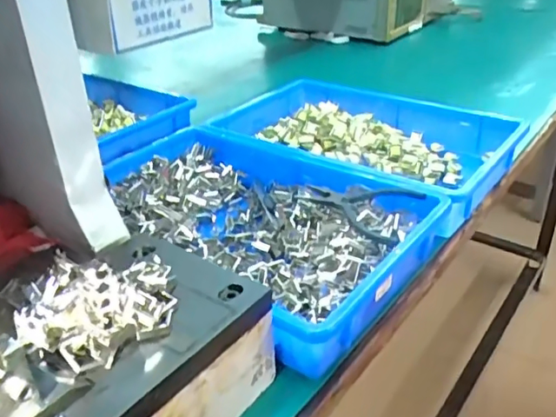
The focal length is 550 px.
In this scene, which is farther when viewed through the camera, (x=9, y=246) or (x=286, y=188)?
(x=286, y=188)

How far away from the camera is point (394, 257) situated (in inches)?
18.04

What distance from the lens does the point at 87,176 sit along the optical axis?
438 mm

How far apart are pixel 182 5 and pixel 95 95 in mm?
506

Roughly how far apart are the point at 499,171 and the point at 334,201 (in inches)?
9.44

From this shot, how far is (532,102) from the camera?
3.450 feet

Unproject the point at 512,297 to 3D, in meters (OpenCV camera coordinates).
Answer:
(0.597, 0.227, 1.400)

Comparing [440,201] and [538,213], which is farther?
[538,213]

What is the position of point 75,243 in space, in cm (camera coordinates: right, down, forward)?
(-16.8, 2.9, 45.5)

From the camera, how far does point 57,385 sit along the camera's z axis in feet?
0.982

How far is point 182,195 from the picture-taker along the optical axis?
0.627 metres

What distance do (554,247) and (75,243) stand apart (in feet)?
5.303

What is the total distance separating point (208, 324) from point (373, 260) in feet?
0.641

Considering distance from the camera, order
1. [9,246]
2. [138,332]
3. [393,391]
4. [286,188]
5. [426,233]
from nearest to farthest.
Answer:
[138,332] < [9,246] < [426,233] < [286,188] < [393,391]

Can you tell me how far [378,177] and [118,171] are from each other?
29.5cm

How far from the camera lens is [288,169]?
64.6 cm

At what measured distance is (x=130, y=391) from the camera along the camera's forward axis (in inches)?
12.29

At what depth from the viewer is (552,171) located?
1726mm

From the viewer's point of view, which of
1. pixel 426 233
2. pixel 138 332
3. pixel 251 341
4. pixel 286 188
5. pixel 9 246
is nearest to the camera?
pixel 138 332

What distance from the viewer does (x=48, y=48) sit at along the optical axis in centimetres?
38.9

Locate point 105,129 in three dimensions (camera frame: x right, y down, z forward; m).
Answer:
(-0.243, -0.111, 0.775)

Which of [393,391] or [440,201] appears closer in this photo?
[440,201]

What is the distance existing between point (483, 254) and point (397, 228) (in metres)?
1.122
